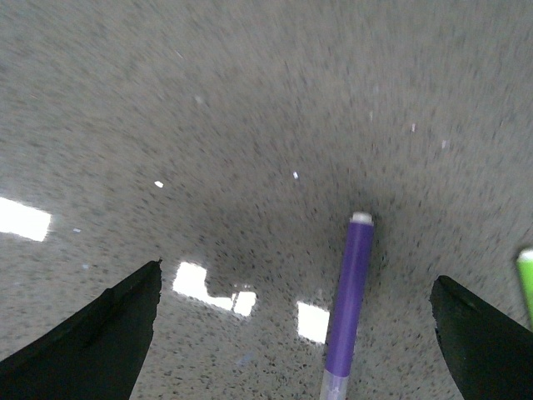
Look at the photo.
> Distance of the green marker from the lens?
[a] 0.330 meters
[b] 0.524 meters
[c] 0.207 meters
[c] 0.207 meters
> What's the sideways correction so the jaws line up with the green marker?
[a] left 0.154 meters
[b] right 0.154 meters
[b] right 0.154 meters
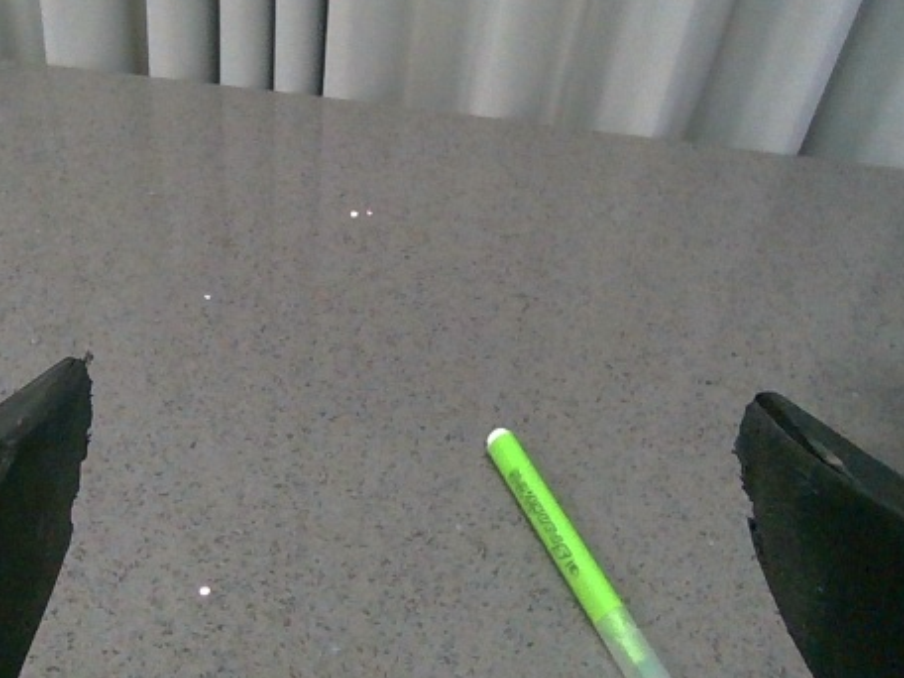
> Distance of the green marker from the lens?
[a] 0.039 meters
[b] 0.152 meters
[c] 0.077 meters
[d] 0.299 meters
[d] 0.299 meters
> What's the sideways correction so the jaws line up with the green marker?
[a] left 0.103 meters
[b] right 0.103 meters
[b] right 0.103 meters
